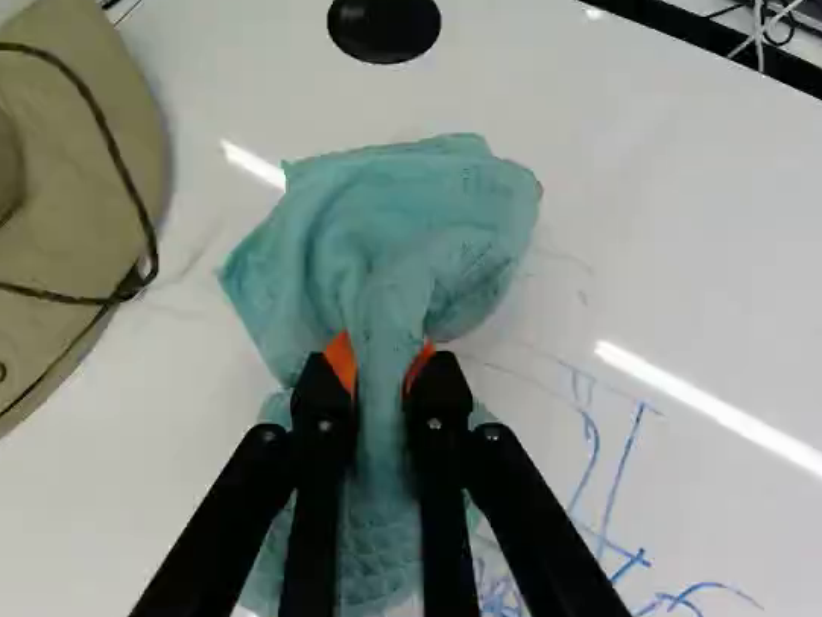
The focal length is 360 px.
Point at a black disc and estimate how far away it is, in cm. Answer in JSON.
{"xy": [385, 20], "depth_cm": 28.5}
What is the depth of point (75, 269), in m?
0.209
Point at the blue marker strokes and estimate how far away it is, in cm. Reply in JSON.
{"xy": [614, 487], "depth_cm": 18.7}
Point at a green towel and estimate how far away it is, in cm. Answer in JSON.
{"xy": [401, 228], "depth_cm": 15.0}
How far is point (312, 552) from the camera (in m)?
0.088
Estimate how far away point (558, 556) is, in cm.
8.6
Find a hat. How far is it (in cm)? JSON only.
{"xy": [14, 192], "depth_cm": 20.7}
